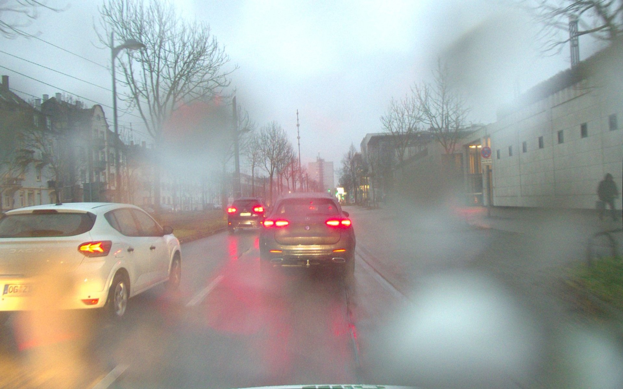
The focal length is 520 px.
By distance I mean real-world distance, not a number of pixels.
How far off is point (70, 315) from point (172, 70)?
46.2 ft

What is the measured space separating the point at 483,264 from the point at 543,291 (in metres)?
2.91

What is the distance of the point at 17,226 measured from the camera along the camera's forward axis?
582 cm

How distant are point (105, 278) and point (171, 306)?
1.92m

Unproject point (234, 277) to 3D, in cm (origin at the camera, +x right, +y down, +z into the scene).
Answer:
(-144, 145, 919)

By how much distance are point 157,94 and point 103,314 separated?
14.6 metres

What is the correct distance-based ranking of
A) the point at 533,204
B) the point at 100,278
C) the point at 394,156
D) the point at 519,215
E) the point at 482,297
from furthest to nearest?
the point at 394,156 > the point at 533,204 > the point at 519,215 > the point at 482,297 > the point at 100,278

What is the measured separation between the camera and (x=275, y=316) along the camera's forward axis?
9.08m

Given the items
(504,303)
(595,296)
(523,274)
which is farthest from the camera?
(523,274)

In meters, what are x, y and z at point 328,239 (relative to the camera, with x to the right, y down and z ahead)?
(0.21, 0.82, 9.35)

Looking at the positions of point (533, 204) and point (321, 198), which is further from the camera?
point (533, 204)

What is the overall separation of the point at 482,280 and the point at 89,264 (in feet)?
20.0

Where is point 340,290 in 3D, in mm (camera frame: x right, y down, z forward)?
(411, 1655, 9153)

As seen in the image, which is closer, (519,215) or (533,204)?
(519,215)

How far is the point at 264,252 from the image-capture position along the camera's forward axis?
9.25 m

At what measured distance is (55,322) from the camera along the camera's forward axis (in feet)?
18.6

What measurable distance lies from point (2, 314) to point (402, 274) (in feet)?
21.2

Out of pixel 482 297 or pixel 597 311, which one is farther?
pixel 482 297

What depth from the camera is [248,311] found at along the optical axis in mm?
9089

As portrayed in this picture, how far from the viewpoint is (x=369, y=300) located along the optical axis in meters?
9.15

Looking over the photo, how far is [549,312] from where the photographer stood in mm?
6344

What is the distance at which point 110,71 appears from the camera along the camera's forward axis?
672 inches

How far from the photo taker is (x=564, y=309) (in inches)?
253
